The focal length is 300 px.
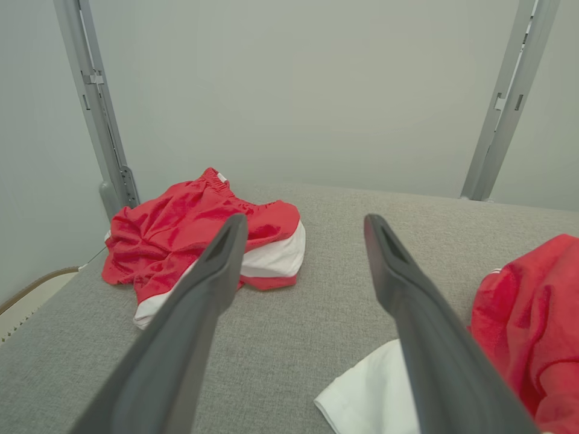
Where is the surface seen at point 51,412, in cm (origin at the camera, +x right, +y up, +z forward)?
(-16.5, -13.6, 19.9)

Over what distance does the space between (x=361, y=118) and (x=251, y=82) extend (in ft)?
0.916

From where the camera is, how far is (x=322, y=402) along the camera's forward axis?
200mm

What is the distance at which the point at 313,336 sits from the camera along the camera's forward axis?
0.244 meters

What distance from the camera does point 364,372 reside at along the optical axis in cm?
21.6

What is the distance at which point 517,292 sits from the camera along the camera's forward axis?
21.1 centimetres

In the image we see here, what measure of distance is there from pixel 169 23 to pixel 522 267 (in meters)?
0.804

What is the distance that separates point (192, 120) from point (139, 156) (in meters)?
0.214

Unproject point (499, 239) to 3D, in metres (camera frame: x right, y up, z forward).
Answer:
(0.261, -0.027, 0.358)

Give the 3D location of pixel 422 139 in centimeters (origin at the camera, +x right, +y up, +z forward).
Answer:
(32.2, 18.8, 70.0)

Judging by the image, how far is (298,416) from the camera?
0.649 feet

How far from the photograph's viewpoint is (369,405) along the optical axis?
0.200 meters

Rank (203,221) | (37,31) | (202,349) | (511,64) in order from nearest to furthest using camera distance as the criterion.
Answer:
(202,349), (203,221), (37,31), (511,64)

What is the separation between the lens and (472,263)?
316 mm

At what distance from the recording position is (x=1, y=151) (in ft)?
1.622

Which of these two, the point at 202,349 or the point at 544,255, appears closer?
the point at 202,349

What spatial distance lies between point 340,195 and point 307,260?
17.5 cm

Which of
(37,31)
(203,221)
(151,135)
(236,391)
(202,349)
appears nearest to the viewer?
(202,349)

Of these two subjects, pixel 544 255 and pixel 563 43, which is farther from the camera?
pixel 563 43

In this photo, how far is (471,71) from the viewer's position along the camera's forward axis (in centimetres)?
61.2

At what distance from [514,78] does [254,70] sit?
0.578 meters

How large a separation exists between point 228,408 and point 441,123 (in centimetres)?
71.1
